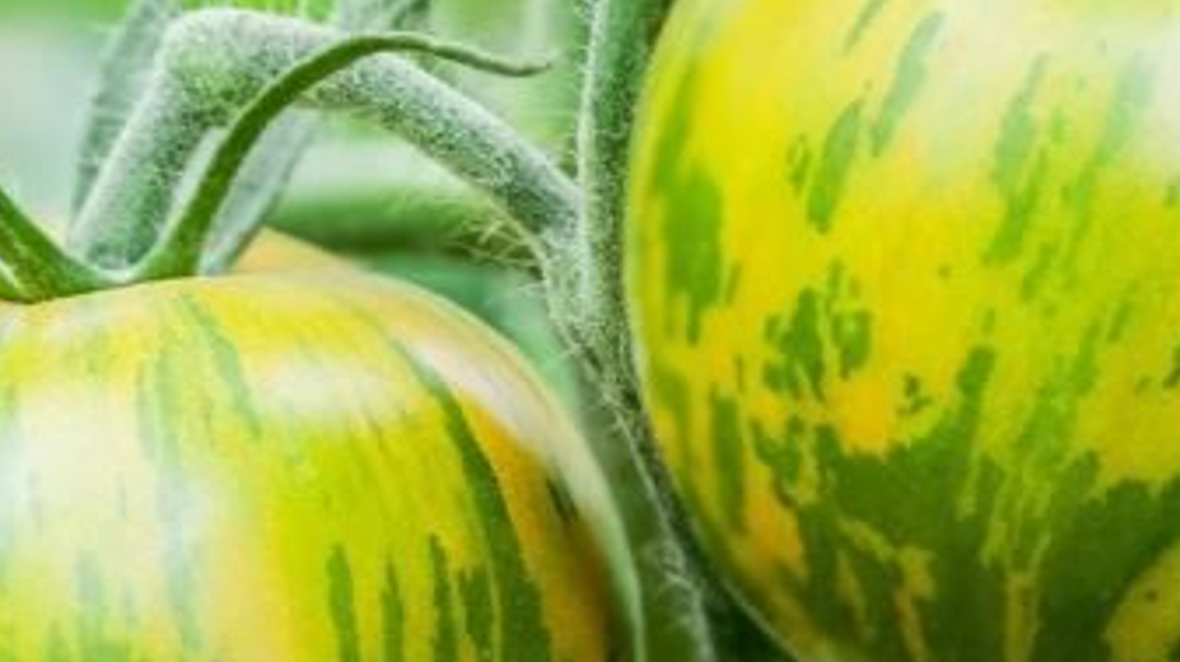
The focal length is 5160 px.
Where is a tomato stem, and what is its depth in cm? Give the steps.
Position in the image: (365, 89)
Edges: (124, 131), (558, 166)
Size in the image = sqrt((558 - 124)**2 + (166 - 131)**2) = 435 px
Actual size ~ 2.4 cm
Distance from the camera = focal length * actual size / size in the image = 5160 * 2.4 / 435 = 28.5 cm
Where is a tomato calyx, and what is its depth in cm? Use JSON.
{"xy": [127, 113], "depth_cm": 30.3}
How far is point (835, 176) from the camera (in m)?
0.248
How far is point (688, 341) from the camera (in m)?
0.256
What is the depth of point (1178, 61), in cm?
24.4
